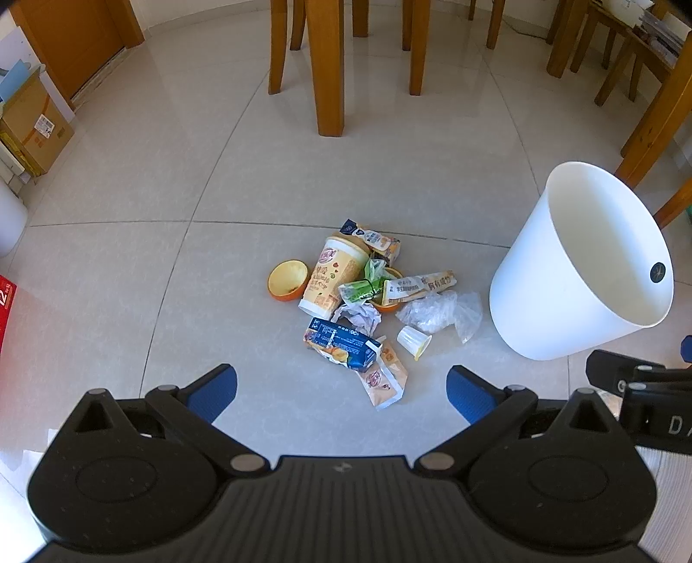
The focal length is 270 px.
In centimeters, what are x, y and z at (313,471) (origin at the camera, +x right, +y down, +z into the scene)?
(-0.7, 4.2, 5.1)

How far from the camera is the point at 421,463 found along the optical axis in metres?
0.053

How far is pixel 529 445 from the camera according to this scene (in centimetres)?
5.2

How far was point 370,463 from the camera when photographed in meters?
0.054

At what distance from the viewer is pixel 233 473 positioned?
48 millimetres

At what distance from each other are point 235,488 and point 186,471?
0.049ft

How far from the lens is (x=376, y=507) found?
4.0 cm

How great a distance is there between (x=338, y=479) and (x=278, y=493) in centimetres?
1.4

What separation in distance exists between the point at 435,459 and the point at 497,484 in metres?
0.018

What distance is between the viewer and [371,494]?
0.145 ft

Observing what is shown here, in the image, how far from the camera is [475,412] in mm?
98

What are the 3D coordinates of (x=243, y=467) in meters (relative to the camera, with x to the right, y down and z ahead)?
(-0.024, 0.043, 0.050)

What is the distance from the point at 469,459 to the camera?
0.052 meters

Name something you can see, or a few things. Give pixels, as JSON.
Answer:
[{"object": "blue carton", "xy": [342, 344]}, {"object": "orange bowl", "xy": [288, 279]}, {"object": "empty white bin", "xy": [580, 269]}, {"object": "small white cup", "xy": [414, 341]}, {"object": "tall yellow paper cup", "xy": [331, 277]}, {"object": "crumpled tissue", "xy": [361, 314]}]
